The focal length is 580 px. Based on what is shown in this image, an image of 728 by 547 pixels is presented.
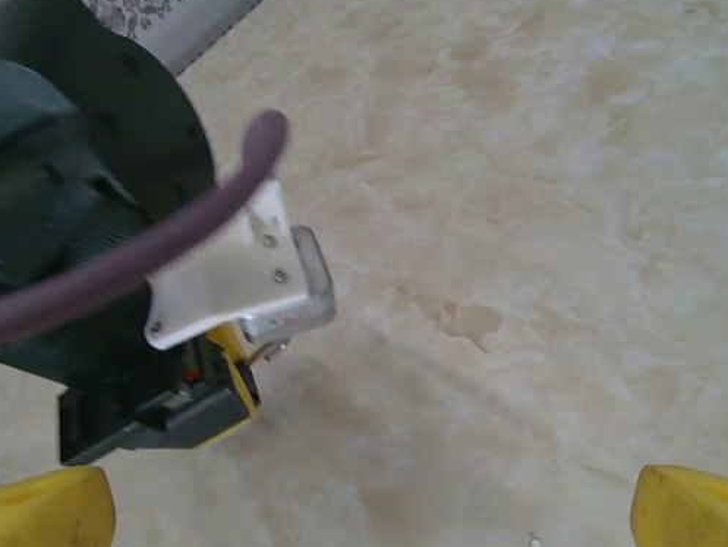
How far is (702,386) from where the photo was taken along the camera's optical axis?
0.27 meters

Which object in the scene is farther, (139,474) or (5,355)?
(139,474)

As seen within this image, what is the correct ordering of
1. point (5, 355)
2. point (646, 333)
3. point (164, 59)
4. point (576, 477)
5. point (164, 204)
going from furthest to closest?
point (164, 59)
point (646, 333)
point (576, 477)
point (5, 355)
point (164, 204)

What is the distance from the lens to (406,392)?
0.33 m

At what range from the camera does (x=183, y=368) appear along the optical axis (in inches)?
9.40

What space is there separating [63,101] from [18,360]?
0.378 ft

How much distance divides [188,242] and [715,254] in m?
0.29

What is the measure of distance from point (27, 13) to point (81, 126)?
3.0 centimetres

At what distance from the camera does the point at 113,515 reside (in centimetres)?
9.4

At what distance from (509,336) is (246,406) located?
0.15 meters

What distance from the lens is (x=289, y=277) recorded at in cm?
23.3

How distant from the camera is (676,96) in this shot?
1.268 ft

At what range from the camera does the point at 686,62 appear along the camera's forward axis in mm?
400

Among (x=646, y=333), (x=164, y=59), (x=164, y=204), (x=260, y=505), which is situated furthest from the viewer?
(x=164, y=59)

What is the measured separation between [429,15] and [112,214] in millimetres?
494

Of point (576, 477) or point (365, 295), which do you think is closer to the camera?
point (576, 477)

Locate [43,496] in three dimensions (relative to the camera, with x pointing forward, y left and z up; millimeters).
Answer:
(78, 44, -30)

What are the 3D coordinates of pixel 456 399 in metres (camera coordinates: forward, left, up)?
(0.317, -0.051, -0.069)

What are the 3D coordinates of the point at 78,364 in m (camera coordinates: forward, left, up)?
(0.222, 0.110, -0.035)

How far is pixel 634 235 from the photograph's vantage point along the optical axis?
33.5cm

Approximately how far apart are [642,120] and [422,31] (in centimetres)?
24.7

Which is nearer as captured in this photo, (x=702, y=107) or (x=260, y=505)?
(x=260, y=505)

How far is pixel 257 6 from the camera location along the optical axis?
2.391 ft
